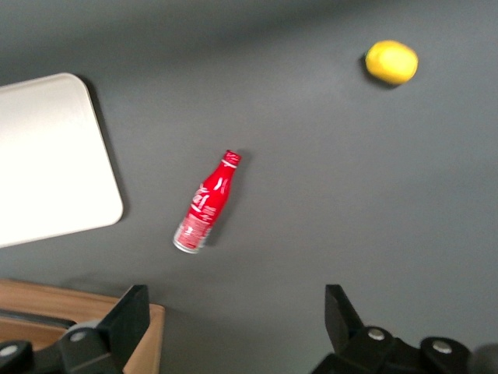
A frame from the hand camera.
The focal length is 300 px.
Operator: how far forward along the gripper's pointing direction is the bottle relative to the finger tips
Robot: About 327 mm, forward only.
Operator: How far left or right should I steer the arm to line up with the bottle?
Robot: Roughly 59 mm to the left.
